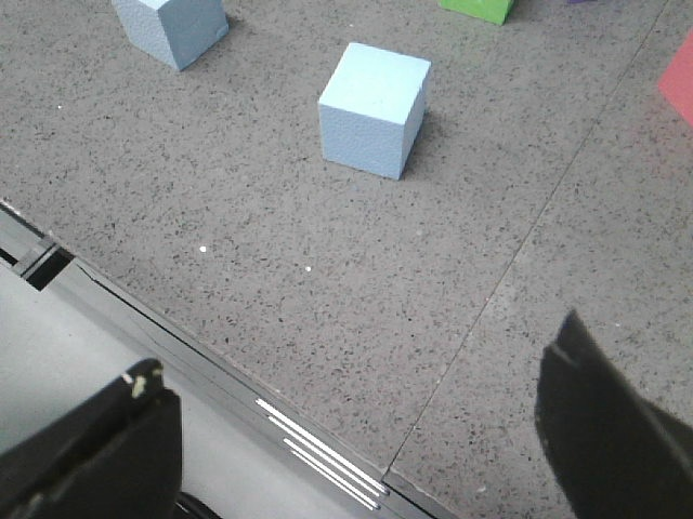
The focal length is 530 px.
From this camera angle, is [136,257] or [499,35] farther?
[499,35]

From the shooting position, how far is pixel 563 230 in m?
0.364

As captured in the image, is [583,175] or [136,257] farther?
[583,175]

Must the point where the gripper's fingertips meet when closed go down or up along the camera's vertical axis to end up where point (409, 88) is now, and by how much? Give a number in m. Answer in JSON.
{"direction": "up", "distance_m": 0.135}

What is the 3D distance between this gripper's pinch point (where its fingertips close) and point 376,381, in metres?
0.206

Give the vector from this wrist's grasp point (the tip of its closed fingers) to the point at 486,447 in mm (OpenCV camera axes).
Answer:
(77, 79, 181)

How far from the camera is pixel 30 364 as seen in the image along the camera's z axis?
1.102 metres

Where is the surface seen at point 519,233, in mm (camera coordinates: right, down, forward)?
(120, -10, 363)

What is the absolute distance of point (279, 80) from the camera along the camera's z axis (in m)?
0.436

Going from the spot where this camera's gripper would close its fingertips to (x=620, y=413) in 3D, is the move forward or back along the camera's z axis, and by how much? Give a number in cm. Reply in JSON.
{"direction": "back", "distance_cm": 3.1}

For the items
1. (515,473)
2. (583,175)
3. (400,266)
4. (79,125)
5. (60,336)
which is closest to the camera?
(515,473)

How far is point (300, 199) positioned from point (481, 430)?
19.1 cm

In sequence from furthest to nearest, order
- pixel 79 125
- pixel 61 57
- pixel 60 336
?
pixel 60 336
pixel 61 57
pixel 79 125

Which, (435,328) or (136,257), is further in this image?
(136,257)

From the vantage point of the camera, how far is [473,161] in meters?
0.393

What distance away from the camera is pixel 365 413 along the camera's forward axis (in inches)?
12.10

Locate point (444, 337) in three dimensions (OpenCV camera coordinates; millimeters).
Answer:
(62, 56, 328)

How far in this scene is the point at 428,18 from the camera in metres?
0.469

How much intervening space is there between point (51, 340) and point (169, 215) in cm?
92.1

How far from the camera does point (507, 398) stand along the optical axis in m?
0.310

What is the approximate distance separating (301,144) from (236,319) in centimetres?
14.5

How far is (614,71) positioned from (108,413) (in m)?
0.464

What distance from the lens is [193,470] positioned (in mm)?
1008

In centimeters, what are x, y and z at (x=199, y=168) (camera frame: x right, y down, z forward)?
(-10.6, -5.8, 39.4)

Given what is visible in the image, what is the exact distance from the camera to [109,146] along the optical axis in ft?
1.330

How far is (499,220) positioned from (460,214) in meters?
0.027

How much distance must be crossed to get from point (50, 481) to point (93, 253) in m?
0.317
